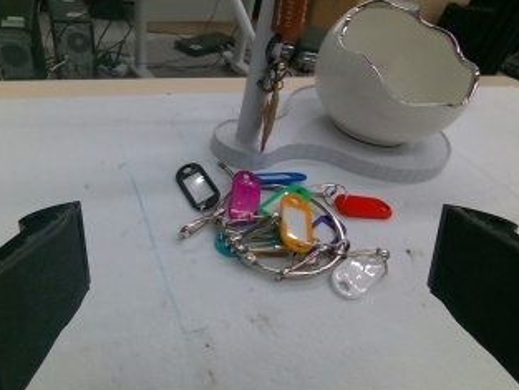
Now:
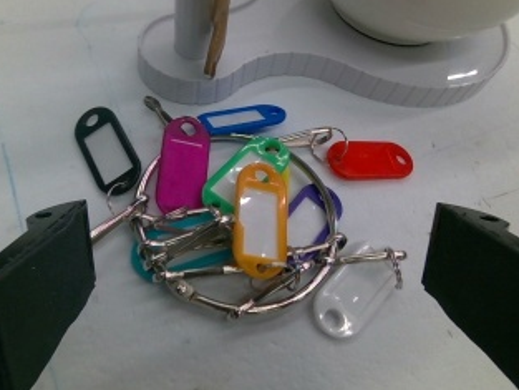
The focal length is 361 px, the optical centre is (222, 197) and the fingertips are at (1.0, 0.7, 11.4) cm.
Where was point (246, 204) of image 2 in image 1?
[287, 213]
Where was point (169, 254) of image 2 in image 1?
[241, 238]
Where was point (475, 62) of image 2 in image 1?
[429, 157]
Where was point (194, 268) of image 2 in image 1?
[256, 248]
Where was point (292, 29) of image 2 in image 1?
[309, 132]
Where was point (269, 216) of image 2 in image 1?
[301, 221]
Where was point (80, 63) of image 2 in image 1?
[174, 143]
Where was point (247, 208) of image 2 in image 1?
[288, 215]
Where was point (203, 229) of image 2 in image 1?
[261, 225]
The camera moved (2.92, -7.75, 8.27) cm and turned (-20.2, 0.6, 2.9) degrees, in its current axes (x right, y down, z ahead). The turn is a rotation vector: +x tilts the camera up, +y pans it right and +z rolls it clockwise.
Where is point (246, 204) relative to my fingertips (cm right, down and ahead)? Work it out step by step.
Same point in image 1: (287, 213)
Lens distortion: small
Corrected for the turn = (287, 213) rotated by (20.2, -0.6, -2.9) degrees = (284, 79)
Shift in y = 79 − 204 = -125 px
Pixels from centre = 79 − 197 = -118 px
Depth = (focal length × move down − pixels from centre × move ahead) ÷ shift = (361 × (-7.75) − (-118) × 8.27) ÷ (-125) = (-2797.75 − (-975.86)) ÷ (-125) = -1821.89 ÷ (-125) = 14.6 cm
Right of the camera = (x − centre x) × depth ÷ focal length = (246 − 222) × 14.6 ÷ 361 = 1.0 cm
Down from the camera = (y − centre y) × depth ÷ focal length = (204 − 197) × 14.6 ÷ 361 = 0.3 cm
From the fingertips = (right, down, depth) − fingertips = (1.0, 0.3, 14.6) − (1.0, 0.7, 11.4) = (0.0, -0.4, 3.2) cm
Between the fingers? no
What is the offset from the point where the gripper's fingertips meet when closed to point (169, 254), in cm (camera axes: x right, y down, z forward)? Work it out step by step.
Same point in image 1: (241, 238)
Lens distortion: small
Corrected for the turn = (241, 238) rotated by (20.2, -0.6, -2.9) degrees = (236, 108)
Shift in y = 108 − 254 = -146 px
Pixels from centre = 108 − 197 = -89 px
Depth = (focal length × move down − pixels from centre × move ahead) ÷ shift = (361 × (-7.75) − (-89) × 8.27) ÷ (-146) = (-2797.75 − (-736.03)) ÷ (-146) = -2061.72 ÷ (-146) = 14.1 cm
Right of the camera = (x − centre x) × depth ÷ focal length = (169 − 222) × 14.1 ÷ 361 = -2.1 cm
Down from the camera = (y − centre y) × depth ÷ focal length = (254 − 197) × 14.1 ÷ 361 = 2.2 cm
From the fingertips = (right, down, depth) − fingertips = (-2.1, 2.2, 14.1) − (1.0, 0.7, 11.4) = (-3.1, 1.5, 2.7) cm
Between the fingers? no
